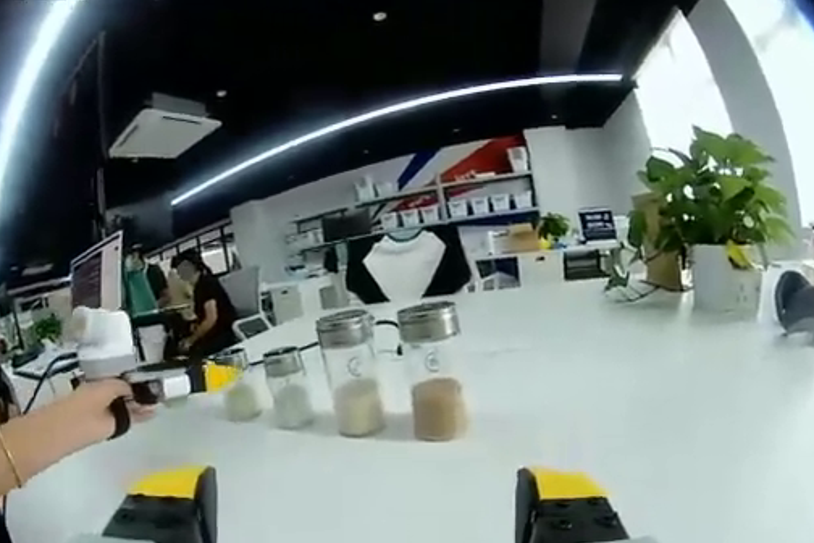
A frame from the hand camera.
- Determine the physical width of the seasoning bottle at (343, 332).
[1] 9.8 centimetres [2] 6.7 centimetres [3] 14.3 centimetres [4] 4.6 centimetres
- [4] 4.6 centimetres
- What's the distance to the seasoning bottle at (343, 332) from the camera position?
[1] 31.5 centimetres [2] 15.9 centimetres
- [1] 31.5 centimetres
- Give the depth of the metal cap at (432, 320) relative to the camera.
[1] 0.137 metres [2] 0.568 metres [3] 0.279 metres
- [3] 0.279 metres
